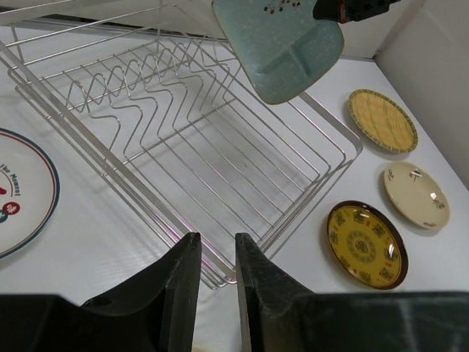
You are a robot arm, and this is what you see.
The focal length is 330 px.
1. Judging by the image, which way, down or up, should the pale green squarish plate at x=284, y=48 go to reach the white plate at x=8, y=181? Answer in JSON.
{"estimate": "down"}
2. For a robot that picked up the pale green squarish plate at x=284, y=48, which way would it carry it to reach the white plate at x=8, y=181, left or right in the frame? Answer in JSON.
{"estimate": "left"}
